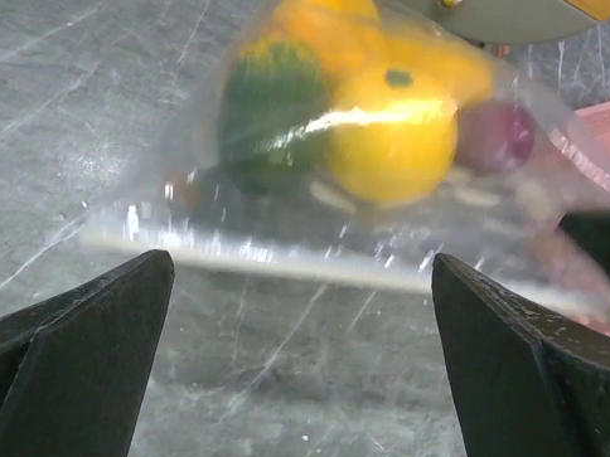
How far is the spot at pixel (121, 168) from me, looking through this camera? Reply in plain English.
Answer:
Seen from the camera, the spot at pixel (121, 168) lies at a depth of 29.2 centimetres.
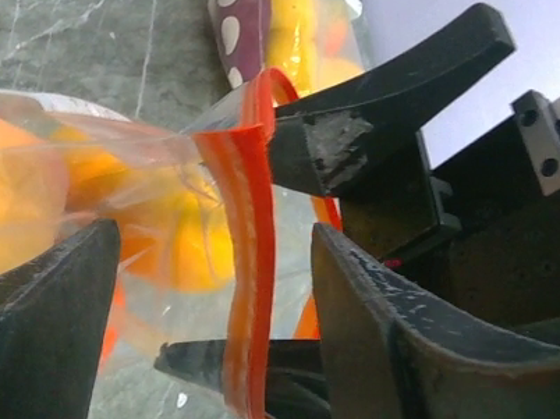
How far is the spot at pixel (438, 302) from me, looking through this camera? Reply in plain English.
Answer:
Seen from the camera, the spot at pixel (438, 302) lies at a depth of 9.3 centimetres.
